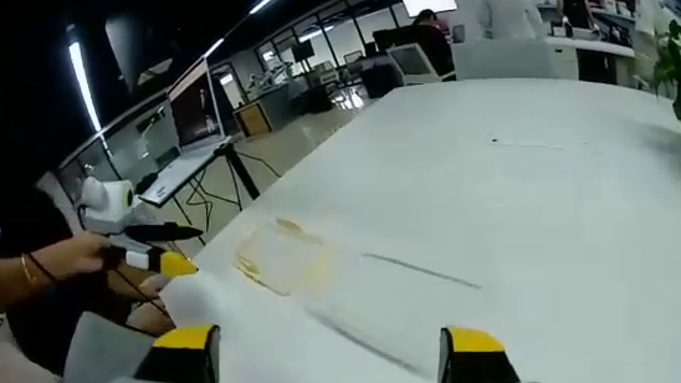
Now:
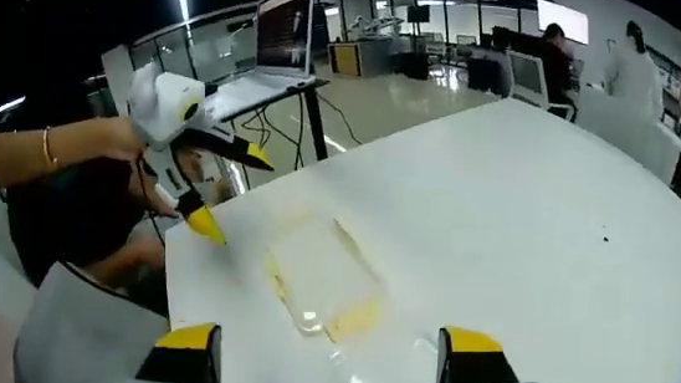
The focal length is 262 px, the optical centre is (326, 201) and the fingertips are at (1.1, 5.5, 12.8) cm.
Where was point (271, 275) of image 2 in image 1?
[244, 269]
